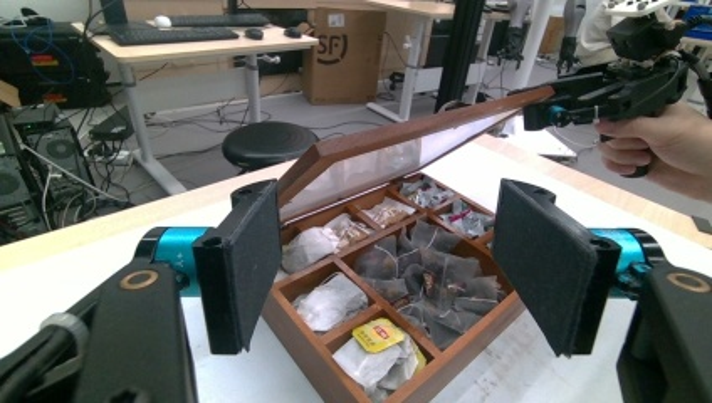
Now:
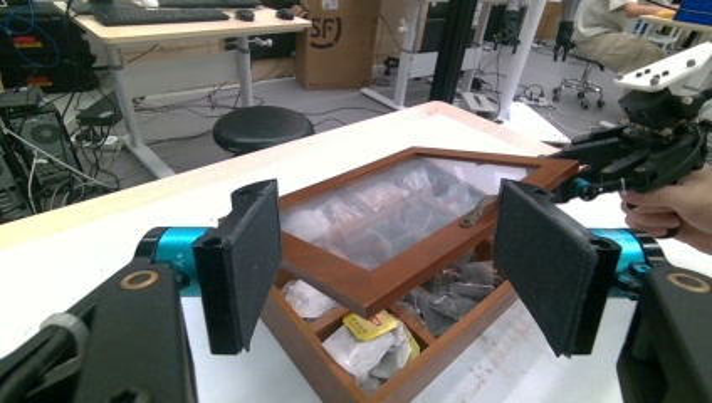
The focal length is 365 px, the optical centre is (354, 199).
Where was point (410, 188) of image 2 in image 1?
[416, 206]
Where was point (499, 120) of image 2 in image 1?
[504, 133]
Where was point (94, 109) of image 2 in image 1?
[107, 125]
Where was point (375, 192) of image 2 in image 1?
[382, 209]
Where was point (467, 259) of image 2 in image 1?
[472, 274]
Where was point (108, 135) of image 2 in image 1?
[120, 149]
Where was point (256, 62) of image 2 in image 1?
[264, 78]
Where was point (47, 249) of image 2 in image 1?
[70, 263]
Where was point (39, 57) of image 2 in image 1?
[55, 75]
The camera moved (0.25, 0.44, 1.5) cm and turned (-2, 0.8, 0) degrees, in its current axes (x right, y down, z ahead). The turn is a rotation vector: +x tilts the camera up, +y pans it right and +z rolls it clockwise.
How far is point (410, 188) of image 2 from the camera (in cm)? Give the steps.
Match in image 1: (416, 206)
Lens distortion: small
Without the rotation = (416, 206) rotated by (2, -0.8, 0) degrees = (411, 193)
Parallax in y = 193 − 188 = 5 px, too small to triangulate
Estimated depth ≈ 35.3 cm
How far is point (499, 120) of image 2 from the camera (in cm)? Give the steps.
Match in image 1: (504, 133)
Lens distortion: small
Without the rotation = (504, 133) rotated by (2, -0.8, 0) degrees = (499, 120)
Parallax in x = 499 − 499 = 0 px, too small to triangulate
Estimated depth ≈ 236.7 cm
